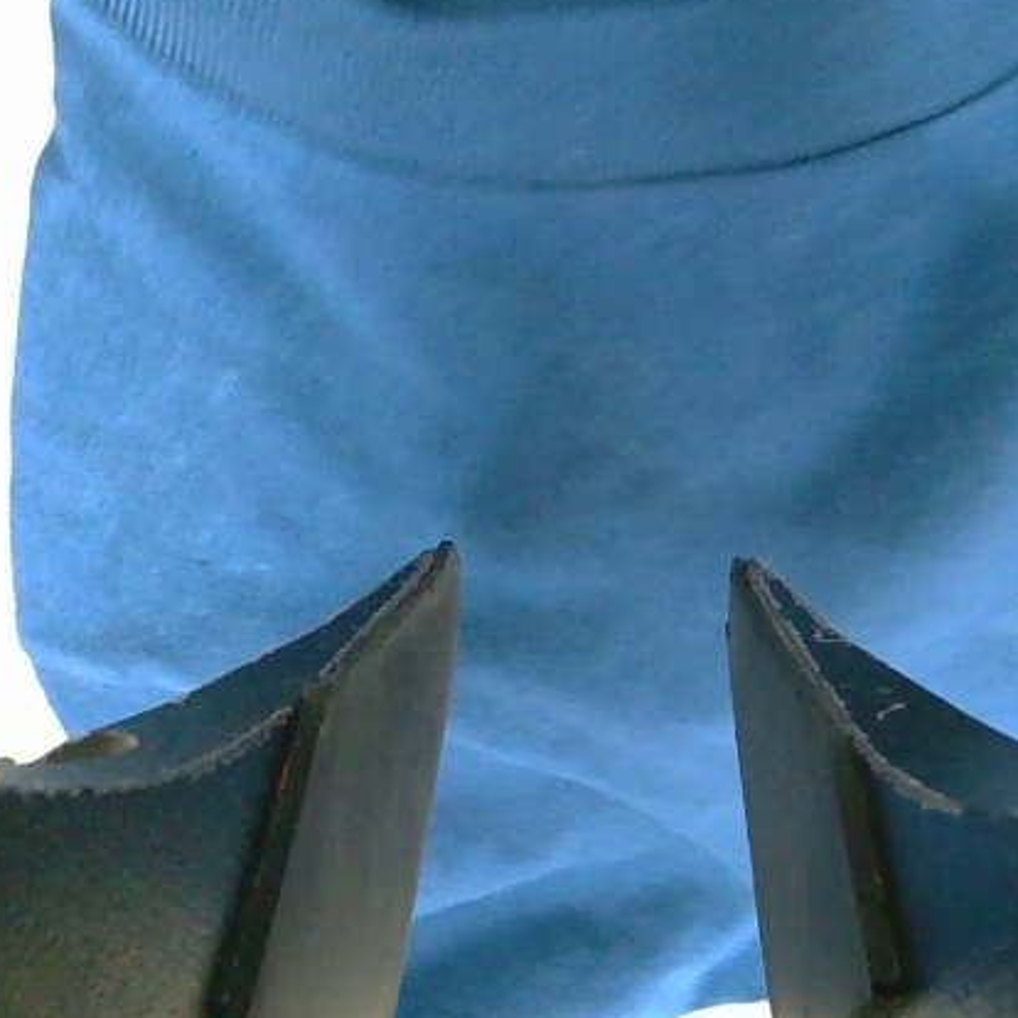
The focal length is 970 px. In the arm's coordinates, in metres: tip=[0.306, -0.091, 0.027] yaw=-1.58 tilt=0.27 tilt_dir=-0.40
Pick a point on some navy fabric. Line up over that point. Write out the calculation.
Navy fabric: pixel (620, 234)
Going straight down, the gripper lands at: (586, 509)
Error right in the image ≈ 0.007 m
Error up in the image ≈ 0.049 m
Image right, in the arm's axes = (cos(yaw), sin(yaw)) = (cos(-1.58), sin(-1.58)) = (-0.009, -1.000)
Image up, in the arm's axes = (-sin(yaw), cos(yaw)) = (1.000, -0.009)
Move = error right × image right + error up × image up = 0.007 × (-0.009, -1.000) + 0.049 × (1.000, -0.009) = (0.049, -0.007) m
Target = tip + move = (0.306, -0.091) + (0.049, -0.007) = (0.355, -0.098) m
Distance to move = √(0.049² + (-0.007)²) = 0.049 m
Lined up to begin with (within 0.02 m)? 0.049 ≥ 0.02, so no
